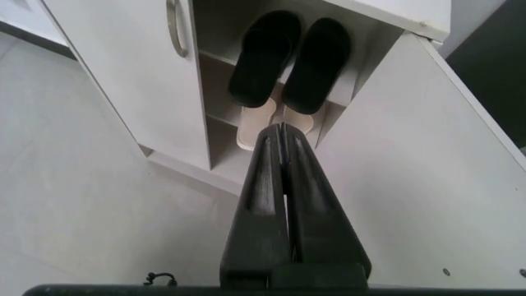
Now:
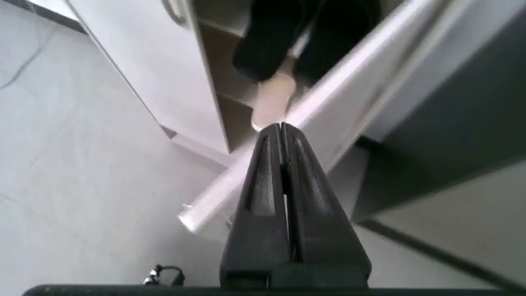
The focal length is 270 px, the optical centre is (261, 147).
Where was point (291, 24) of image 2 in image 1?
[278, 56]
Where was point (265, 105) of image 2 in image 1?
[247, 124]
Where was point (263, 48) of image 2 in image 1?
[255, 77]
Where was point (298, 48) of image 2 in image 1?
[285, 76]
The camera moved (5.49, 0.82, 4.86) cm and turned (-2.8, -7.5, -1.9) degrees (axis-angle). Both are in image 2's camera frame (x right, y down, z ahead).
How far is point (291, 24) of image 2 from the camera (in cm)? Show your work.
Same point in image 1: (278, 56)
Lens distortion: small
Without the rotation = (278, 56) rotated by (2.8, 7.5, 1.9) degrees = (318, 40)
Shift in x = 318 - 291 = 27 px
Pixels from centre = 318 - 261 = 57 px
Depth = (focal length * move right - pixels from centre * move ahead) / shift = (270 * 5.49 - 57 * 4.86) / 27 = (1482.3 - 277.02) / 27 = 1205.28 / 27 = 44.6 cm
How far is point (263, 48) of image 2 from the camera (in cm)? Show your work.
Same point in image 1: (255, 77)
Lens distortion: small
Without the rotation = (255, 77) rotated by (2.8, 7.5, 1.9) degrees = (293, 63)
Shift in x = 293 - 263 = 30 px
Pixels from centre = 293 - 261 = 32 px
Depth = (focal length * move right - pixels from centre * move ahead) / shift = (270 * 5.49 - 32 * 4.86) / 30 = (1482.3 - 155.52) / 30 = 1326.78 / 30 = 44.2 cm
